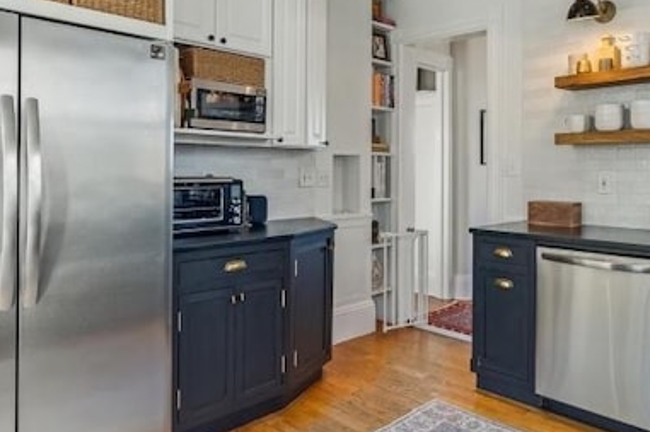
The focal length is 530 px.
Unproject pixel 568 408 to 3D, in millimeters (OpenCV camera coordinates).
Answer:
(1288, 1017, 2689)

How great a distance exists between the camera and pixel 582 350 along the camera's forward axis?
257 cm

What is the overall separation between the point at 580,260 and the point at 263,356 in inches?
66.6

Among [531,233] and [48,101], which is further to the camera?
[531,233]

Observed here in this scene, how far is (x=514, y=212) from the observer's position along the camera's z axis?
3.56 meters

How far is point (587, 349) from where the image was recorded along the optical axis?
2.55 m

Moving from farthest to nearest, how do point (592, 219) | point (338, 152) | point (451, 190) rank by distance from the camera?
point (451, 190) > point (338, 152) > point (592, 219)

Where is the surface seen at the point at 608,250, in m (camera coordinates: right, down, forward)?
(1.39, 0.17, 2.43)

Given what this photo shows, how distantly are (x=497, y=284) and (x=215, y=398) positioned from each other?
1.59m

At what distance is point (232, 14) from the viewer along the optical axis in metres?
3.00

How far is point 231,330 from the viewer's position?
2699 mm

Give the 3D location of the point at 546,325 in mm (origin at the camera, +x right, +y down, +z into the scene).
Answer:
(1190, 586, 2728)

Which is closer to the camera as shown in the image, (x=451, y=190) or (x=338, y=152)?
(x=338, y=152)

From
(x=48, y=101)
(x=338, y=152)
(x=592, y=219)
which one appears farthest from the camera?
(x=338, y=152)

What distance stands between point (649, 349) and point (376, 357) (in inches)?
72.7

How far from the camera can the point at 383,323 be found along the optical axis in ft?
14.6

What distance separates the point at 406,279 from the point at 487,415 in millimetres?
1728

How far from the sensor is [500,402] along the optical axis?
2.95 meters

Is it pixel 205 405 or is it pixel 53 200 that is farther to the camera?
pixel 205 405

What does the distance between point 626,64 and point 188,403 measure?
2902 millimetres

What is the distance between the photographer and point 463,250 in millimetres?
5322

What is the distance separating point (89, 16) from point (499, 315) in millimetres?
2461

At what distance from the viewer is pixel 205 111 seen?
290 centimetres
